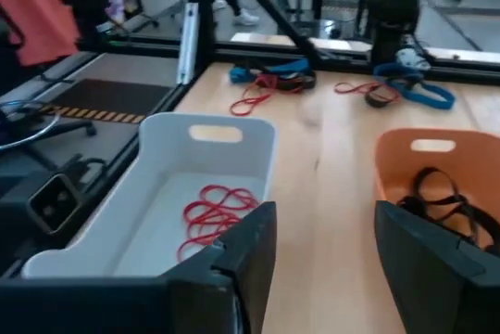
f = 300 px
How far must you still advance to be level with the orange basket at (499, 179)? 19 centimeters
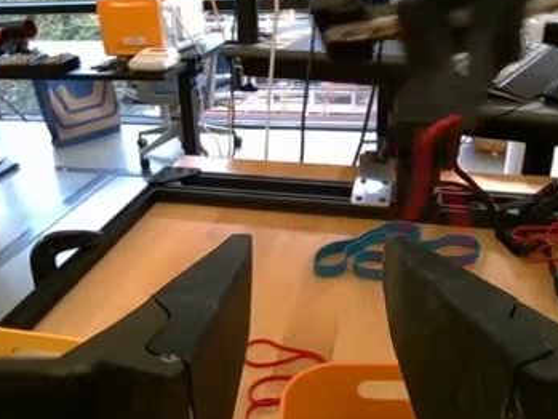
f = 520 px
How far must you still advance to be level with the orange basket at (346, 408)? 16 centimeters
